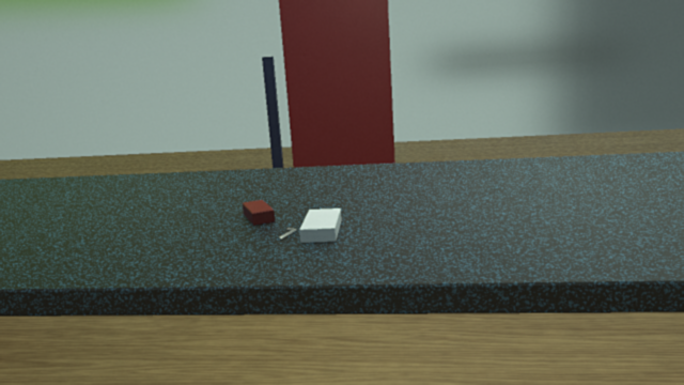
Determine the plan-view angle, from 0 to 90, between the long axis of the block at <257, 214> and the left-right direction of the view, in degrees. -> 68°
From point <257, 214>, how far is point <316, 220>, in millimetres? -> 95 mm
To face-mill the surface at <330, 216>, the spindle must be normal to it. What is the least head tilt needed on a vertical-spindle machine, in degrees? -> 1°
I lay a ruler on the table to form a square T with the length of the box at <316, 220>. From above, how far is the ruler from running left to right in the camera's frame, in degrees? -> 5°
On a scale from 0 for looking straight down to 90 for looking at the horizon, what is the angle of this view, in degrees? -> 76°
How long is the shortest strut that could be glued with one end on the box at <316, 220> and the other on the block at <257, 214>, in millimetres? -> 47 mm
